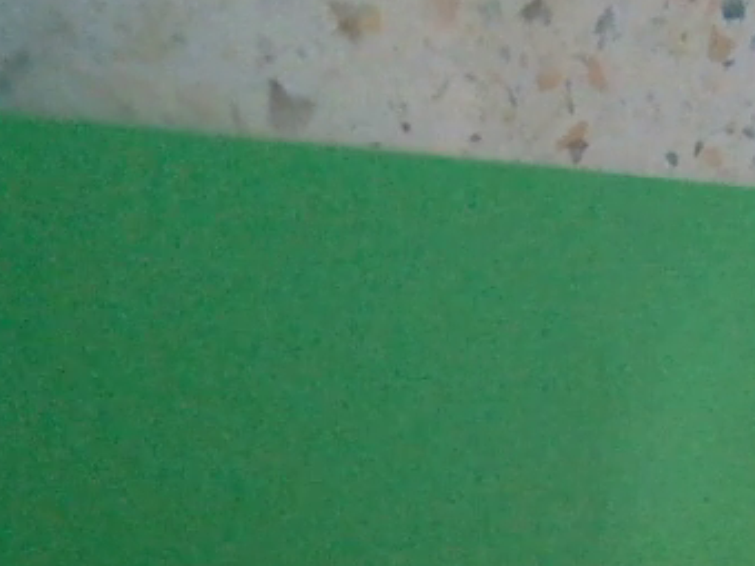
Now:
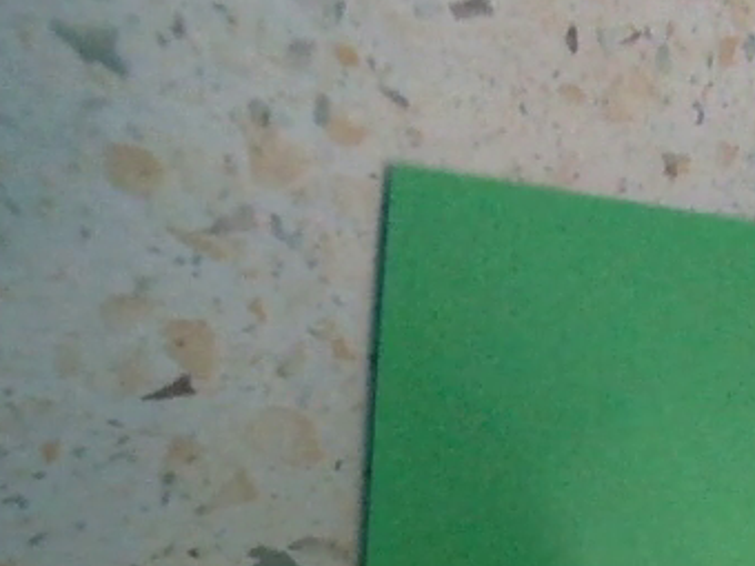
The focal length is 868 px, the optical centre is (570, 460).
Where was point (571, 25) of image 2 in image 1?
out of view
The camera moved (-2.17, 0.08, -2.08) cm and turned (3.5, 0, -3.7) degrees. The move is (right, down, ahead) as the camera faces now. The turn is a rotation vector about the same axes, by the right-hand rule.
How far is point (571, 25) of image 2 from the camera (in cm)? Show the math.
Same point in image 1: out of view, so can't triangulate
Depth ≈ 6.8 cm
